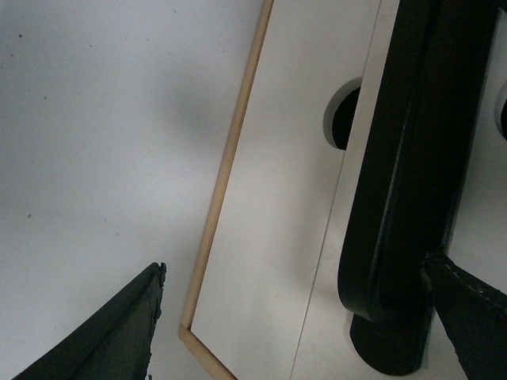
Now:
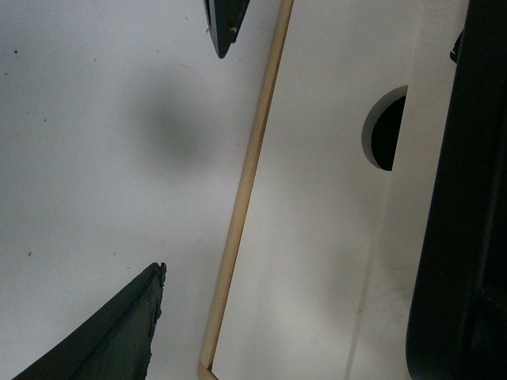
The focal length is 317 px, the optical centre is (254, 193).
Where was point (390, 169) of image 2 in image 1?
[344, 148]
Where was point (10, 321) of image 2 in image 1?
[12, 275]
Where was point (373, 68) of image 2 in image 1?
[336, 62]
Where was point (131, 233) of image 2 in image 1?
[120, 204]
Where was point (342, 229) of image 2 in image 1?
[304, 201]
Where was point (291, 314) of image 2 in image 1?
[259, 275]
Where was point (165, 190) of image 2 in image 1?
[153, 166]
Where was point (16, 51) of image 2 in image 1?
[20, 35]
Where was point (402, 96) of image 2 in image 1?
[358, 87]
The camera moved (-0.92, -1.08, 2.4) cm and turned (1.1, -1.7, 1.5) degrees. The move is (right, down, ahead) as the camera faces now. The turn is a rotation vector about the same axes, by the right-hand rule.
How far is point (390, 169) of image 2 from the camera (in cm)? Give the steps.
Match in image 1: (344, 148)
Lens distortion: small
Without the rotation = (344, 148) rotated by (-1.1, 1.7, -1.5) degrees = (353, 151)
Disparity in x = 353 - 390 = -37 px
Pixels from centre = 353 - 254 = 99 px
Depth = (focal length * move right - pixels from centre * move ahead) / disparity = (317 * (-0.92) - 99 * 2.4) / (-37) = (-291.64 - 237.6) / (-37) = -529.24 / (-37) = 14.3 cm
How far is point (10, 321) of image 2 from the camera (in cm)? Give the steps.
Match in image 1: (12, 275)
Lens distortion: small
Without the rotation = (12, 275) rotated by (-1.1, 1.7, -1.5) degrees = (28, 286)
Disparity in y = 286 - 321 = -35 px
Pixels from centre = 286 - 193 = 93 px
Depth = (focal length * move down - pixels from centre * move ahead) / disparity = (317 * (-1.08) - 93 * 2.4) / (-35) = (-342.36 - 223.2) / (-35) = -565.56 / (-35) = 16.2 cm
